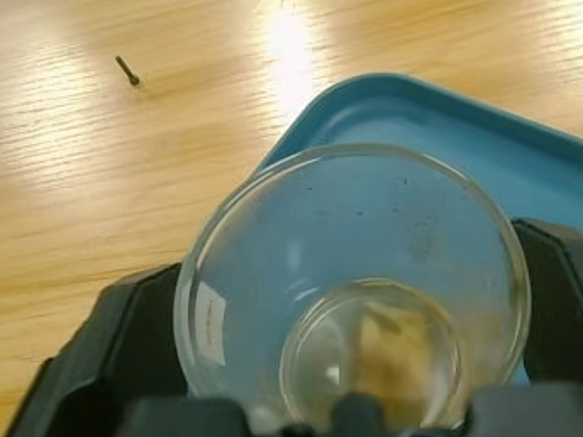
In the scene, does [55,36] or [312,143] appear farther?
[55,36]

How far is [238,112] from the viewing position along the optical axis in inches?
10.39

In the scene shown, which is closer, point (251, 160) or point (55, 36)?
point (251, 160)

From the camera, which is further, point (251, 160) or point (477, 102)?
point (251, 160)

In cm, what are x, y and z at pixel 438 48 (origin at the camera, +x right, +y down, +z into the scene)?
(7.0, -8.0, 24.6)

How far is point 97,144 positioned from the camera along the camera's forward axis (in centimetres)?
28.2

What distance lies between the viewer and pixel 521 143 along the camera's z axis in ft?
0.661

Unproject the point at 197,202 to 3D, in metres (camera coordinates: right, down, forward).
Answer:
(-0.043, -0.007, 0.243)

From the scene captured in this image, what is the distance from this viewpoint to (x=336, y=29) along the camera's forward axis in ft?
0.894

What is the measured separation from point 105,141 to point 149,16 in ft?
0.290

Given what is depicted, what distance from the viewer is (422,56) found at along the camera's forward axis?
246mm

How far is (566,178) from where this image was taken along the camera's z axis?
0.190m

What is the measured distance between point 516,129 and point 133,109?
0.638 feet

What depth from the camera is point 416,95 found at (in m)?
0.225

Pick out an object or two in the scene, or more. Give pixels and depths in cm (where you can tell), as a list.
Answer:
- glass [356, 278]
- small dark screw [127, 71]: 29.7 cm

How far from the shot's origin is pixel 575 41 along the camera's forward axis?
0.736 feet

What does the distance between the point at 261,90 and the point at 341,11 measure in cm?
6.1

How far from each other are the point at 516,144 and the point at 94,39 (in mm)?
252
